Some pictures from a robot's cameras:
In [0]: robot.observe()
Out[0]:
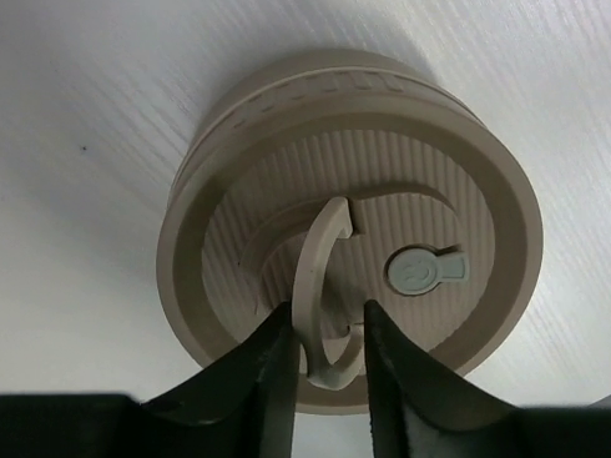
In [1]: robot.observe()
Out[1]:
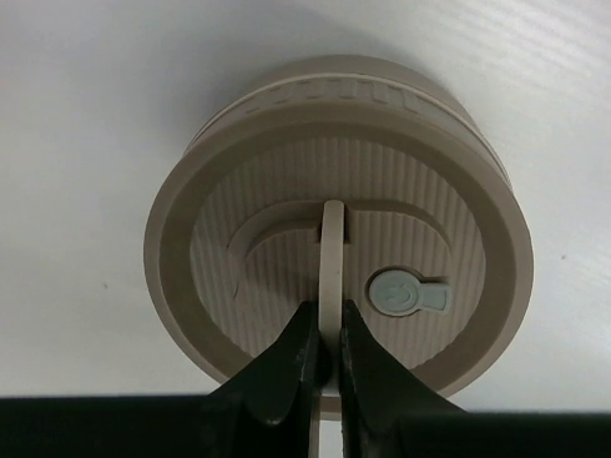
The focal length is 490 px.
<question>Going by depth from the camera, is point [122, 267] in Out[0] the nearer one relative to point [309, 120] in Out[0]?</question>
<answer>no</answer>
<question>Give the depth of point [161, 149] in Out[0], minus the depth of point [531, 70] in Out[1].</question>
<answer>0.026 m</answer>
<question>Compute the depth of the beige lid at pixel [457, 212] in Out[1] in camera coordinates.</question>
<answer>~0.131 m</answer>
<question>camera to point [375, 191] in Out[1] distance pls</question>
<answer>~0.131 m</answer>
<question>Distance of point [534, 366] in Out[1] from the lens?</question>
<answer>~0.227 m</answer>
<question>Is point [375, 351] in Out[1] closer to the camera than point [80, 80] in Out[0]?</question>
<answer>yes</answer>
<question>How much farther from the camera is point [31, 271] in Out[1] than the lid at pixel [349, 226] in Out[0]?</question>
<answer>0.098 m</answer>
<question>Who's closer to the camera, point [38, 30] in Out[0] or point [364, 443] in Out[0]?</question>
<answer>point [38, 30] in Out[0]</answer>
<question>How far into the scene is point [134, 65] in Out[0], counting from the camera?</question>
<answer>~0.169 m</answer>
